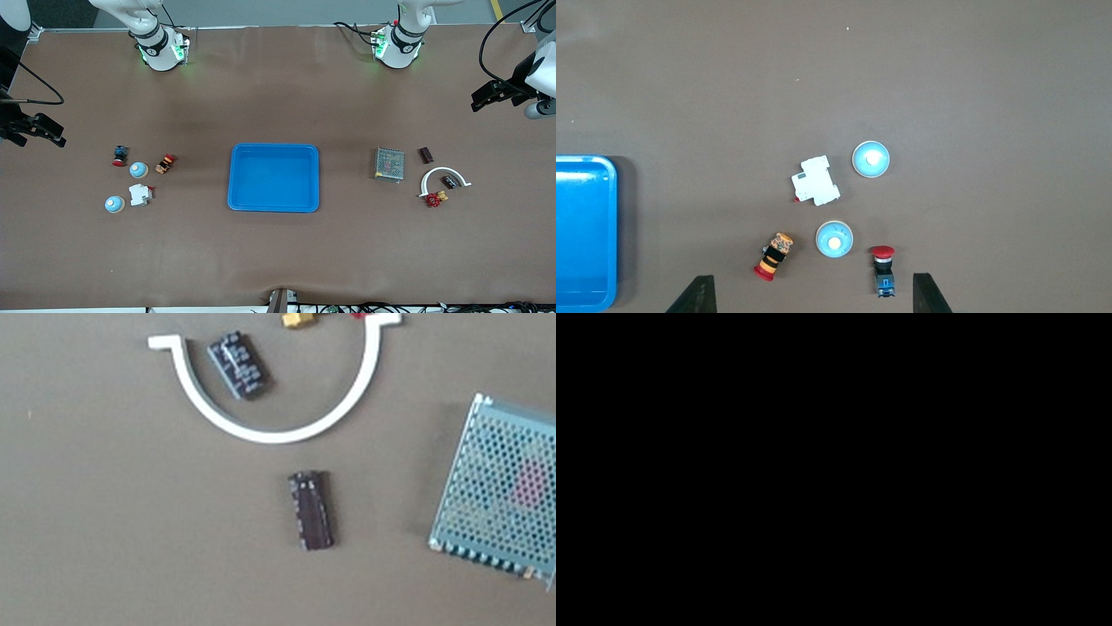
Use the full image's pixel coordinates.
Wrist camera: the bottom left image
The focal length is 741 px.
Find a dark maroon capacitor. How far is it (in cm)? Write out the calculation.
Location: (311, 512)
Endpoints: (308, 472), (315, 550)
Size in pixels = √((315 - 308)² + (550 - 472)²) = 78 px
Real size ≈ 6.4 cm
Depth = focal length × real size / size in pixels = 741 × 6.4 / 78 = 60.8 cm
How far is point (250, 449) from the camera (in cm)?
61.1
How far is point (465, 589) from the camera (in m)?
0.621
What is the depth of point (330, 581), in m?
0.629
